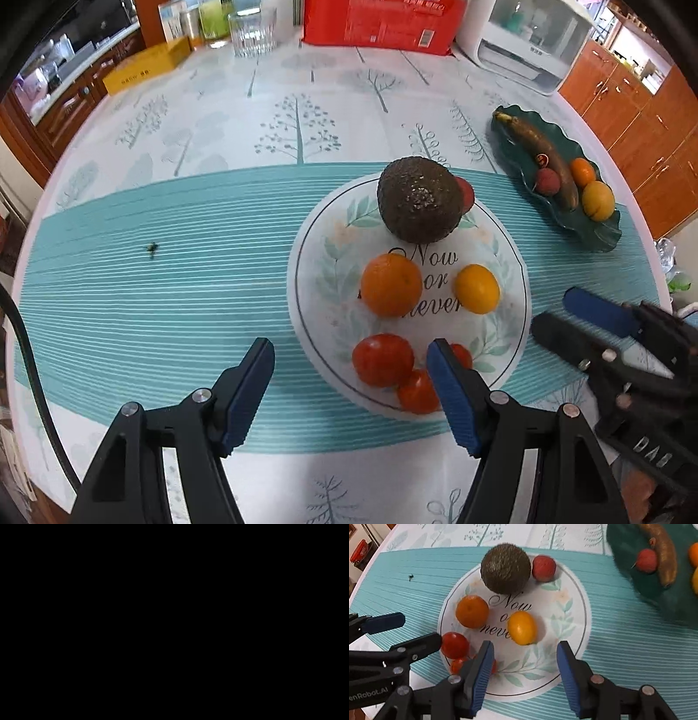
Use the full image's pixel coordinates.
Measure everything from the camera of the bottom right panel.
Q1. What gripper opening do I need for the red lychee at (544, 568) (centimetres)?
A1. It measures about 2.9cm.

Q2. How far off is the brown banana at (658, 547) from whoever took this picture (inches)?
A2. That's 7.1in.

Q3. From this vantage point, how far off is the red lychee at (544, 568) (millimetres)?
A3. Roughly 208mm.

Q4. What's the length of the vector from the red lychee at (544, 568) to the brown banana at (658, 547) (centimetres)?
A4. Just about 16.0cm.

